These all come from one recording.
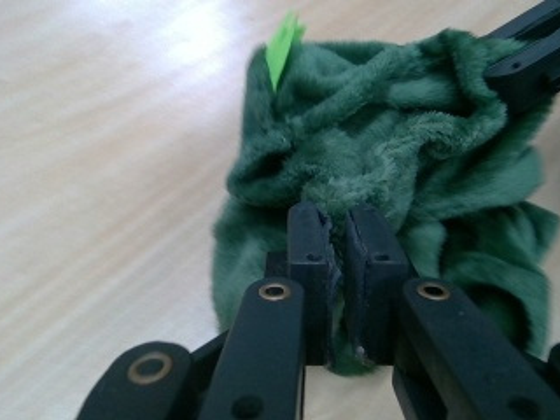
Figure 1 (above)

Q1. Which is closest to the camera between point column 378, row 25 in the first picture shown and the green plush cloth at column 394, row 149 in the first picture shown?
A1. the green plush cloth at column 394, row 149 in the first picture shown

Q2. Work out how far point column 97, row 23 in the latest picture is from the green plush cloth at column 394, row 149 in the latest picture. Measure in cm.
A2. 28.5 centimetres

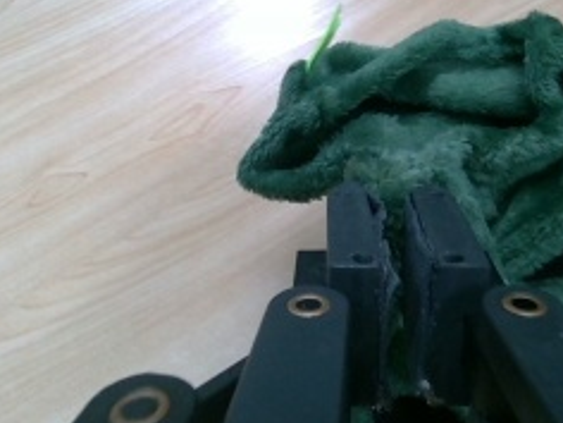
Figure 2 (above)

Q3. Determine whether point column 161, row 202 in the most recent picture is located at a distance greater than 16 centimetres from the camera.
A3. yes

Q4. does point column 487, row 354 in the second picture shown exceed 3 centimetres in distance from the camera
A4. yes

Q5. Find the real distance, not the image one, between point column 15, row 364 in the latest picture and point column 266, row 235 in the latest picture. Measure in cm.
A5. 12.0 centimetres

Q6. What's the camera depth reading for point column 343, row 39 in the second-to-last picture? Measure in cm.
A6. 29.6 centimetres

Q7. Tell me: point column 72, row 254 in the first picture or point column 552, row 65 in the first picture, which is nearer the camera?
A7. point column 552, row 65 in the first picture

